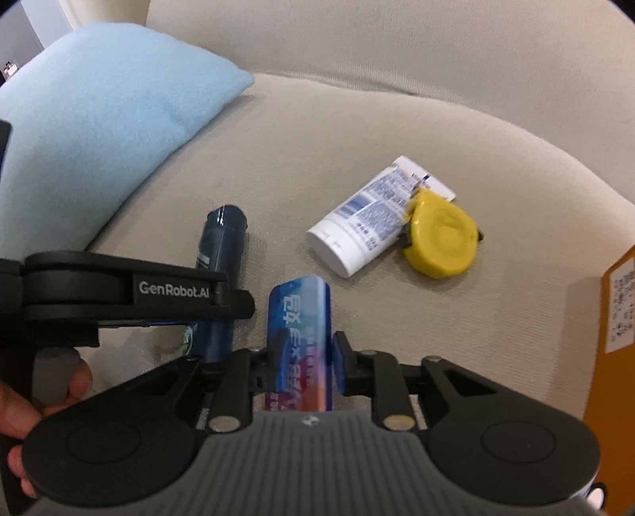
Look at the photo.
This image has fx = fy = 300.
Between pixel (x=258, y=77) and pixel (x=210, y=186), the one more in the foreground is pixel (x=210, y=186).
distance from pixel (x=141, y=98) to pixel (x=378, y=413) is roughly 0.404 m
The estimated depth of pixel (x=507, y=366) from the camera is 0.177 m.
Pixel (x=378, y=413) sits 0.062 m from the camera.
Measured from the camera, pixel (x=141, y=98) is 0.274 m away.
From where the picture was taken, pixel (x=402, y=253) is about 0.218 m away.
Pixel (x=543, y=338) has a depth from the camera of 0.179 m.
